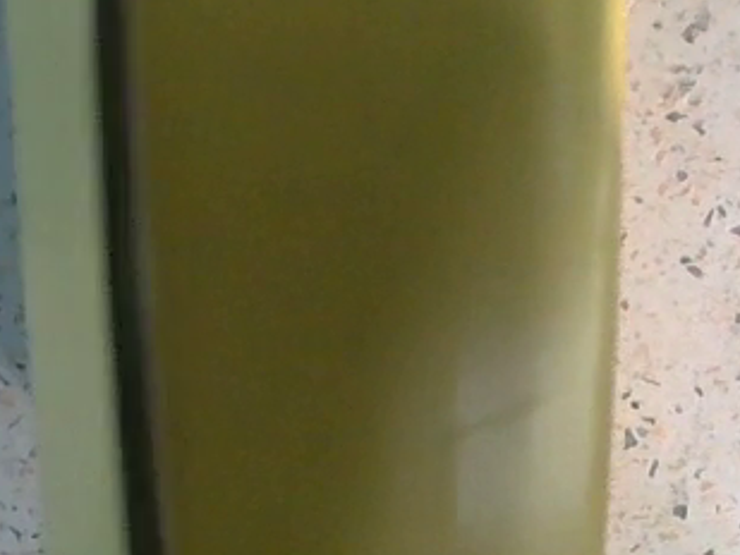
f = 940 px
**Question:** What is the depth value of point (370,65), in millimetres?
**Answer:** 54 mm

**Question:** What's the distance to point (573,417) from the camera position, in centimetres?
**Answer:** 6.2 cm

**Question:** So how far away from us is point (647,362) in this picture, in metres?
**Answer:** 0.180 m

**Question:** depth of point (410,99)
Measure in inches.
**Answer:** 2.2 in

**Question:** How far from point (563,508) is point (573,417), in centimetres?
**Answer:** 0.6 cm

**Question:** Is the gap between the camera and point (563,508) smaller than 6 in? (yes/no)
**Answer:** Yes

